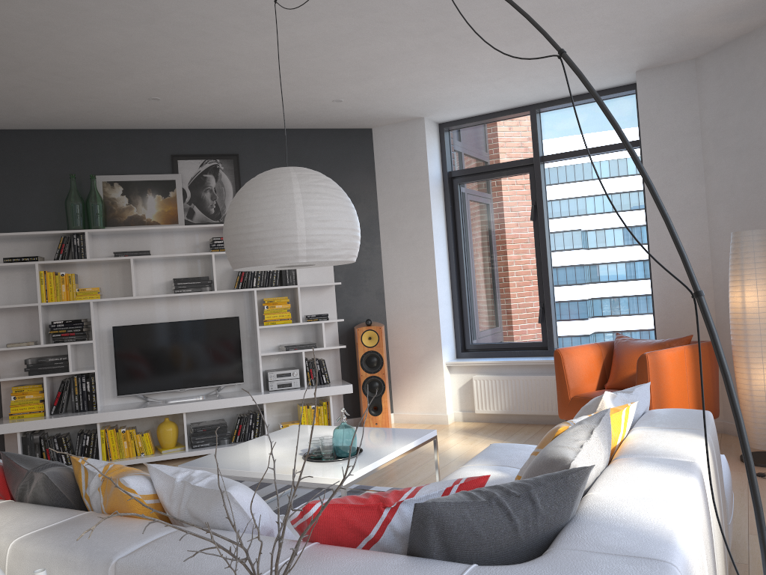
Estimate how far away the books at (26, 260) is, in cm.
565.6
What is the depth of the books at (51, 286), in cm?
573.3
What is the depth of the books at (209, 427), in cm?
601.2
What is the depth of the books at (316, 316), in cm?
634.0
